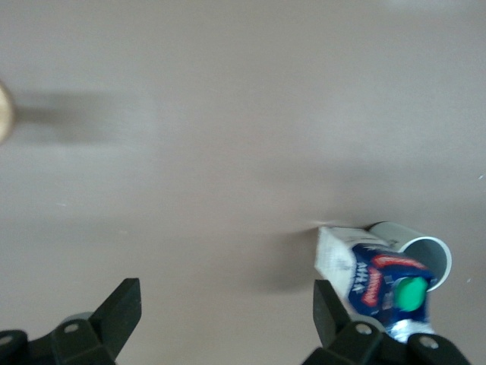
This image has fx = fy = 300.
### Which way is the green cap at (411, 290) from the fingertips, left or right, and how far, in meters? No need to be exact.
0.18m to the right

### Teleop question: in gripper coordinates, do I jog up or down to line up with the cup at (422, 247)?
down

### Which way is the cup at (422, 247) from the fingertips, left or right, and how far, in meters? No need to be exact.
0.29m to the right

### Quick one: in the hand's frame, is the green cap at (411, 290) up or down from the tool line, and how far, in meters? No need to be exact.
0.06m down

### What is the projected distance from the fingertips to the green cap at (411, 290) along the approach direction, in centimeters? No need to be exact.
13cm

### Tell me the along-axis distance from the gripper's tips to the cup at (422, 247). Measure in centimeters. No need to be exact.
29cm

